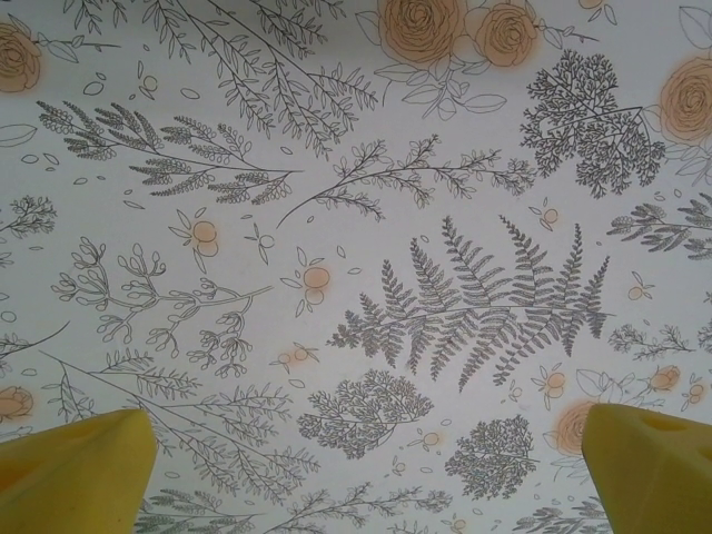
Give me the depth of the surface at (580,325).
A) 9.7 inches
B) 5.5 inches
A) 9.7 inches
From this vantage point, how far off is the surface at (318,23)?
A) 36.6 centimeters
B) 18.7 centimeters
B) 18.7 centimeters
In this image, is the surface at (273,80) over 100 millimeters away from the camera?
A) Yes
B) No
A) Yes
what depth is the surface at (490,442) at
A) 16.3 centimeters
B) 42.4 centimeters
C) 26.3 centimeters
C) 26.3 centimeters
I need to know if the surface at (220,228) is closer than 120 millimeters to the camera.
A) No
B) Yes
A) No
